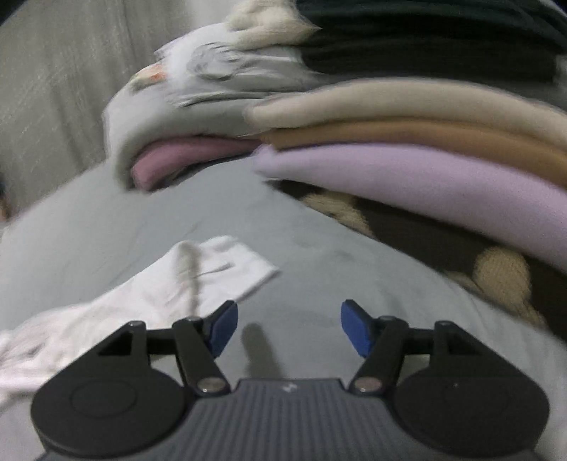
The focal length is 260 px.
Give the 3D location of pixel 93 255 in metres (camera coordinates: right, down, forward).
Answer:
(-0.293, 0.015, 0.316)

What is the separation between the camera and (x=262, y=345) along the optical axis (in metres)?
0.16

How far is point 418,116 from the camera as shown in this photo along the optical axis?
0.509ft

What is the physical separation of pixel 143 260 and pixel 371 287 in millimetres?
240

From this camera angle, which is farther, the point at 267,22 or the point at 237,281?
the point at 267,22

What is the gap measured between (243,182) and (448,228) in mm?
288

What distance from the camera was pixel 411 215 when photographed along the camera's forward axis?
18.6 cm

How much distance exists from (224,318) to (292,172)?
198 millimetres

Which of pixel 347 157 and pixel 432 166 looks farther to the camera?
pixel 347 157

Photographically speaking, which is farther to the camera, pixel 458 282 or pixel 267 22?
pixel 267 22

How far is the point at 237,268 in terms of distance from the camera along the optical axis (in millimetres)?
219

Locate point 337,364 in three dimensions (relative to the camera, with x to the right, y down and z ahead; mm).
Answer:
(27, 67, 136)

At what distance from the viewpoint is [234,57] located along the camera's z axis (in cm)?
43.5

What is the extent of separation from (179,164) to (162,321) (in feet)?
1.18

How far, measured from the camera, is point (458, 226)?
0.15 metres

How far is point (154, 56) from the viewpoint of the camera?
5.363 ft

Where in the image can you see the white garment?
(149,294)

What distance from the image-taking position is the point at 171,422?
0.04 metres
